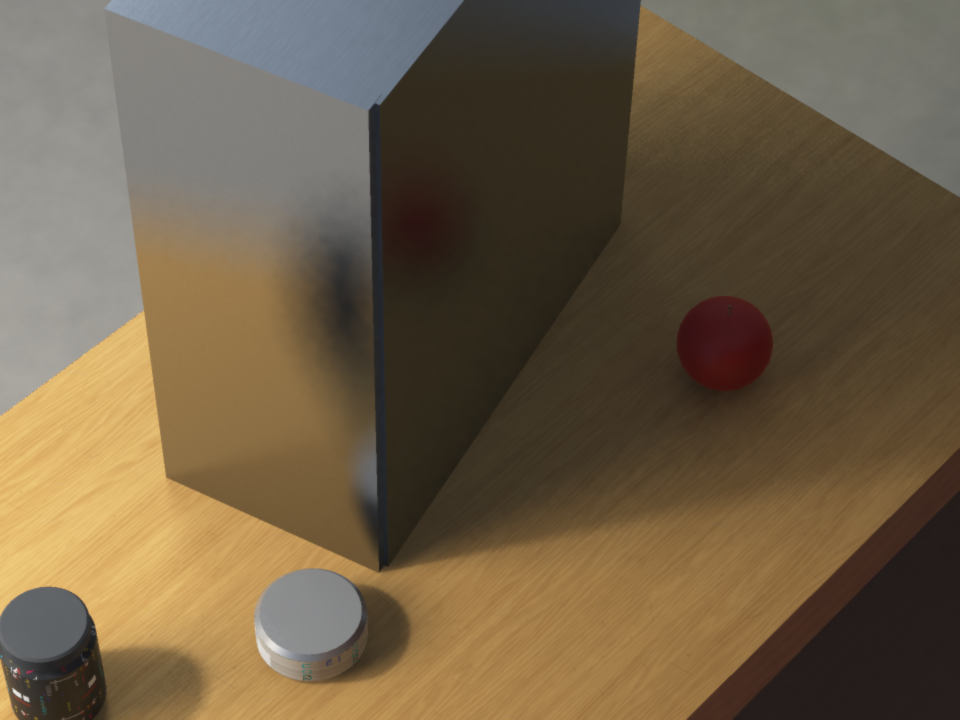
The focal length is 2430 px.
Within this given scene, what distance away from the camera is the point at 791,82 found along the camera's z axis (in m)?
3.302

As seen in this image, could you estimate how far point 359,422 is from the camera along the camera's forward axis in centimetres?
176.0

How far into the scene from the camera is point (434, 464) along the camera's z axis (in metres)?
1.906

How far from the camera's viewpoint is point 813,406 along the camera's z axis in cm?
201.0

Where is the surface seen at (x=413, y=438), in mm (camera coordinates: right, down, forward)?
(-50, 59, 1833)

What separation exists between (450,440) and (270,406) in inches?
7.08

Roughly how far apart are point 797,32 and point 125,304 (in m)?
1.022

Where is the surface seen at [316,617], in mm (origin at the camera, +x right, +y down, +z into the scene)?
(-123, 193, 1823)

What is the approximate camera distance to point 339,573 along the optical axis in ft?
6.209

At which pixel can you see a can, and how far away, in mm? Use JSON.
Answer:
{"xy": [311, 624], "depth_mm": 1819}

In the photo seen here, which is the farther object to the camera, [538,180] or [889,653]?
[538,180]

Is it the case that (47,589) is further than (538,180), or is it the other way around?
(538,180)

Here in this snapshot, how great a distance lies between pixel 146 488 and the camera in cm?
194.2

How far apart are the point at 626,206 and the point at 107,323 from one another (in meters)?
1.036

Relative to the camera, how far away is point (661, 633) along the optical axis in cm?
186.2

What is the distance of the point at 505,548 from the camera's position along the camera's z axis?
1.911m

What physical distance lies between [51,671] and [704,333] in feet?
1.955

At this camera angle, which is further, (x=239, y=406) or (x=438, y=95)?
(x=239, y=406)
